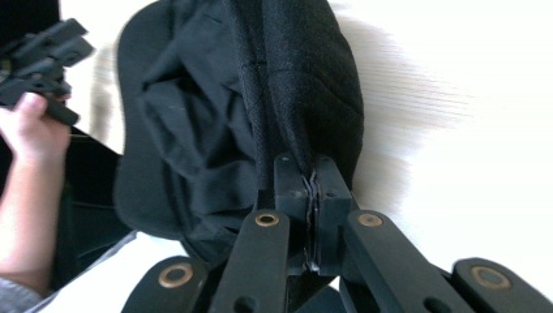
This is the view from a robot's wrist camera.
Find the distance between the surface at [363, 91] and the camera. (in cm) 18.5 cm
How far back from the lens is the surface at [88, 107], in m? 0.478 m
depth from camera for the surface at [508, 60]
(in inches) 5.4 in
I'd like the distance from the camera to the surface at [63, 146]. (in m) 0.416 m
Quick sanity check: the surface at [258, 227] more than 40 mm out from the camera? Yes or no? yes
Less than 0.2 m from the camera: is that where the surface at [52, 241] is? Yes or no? no
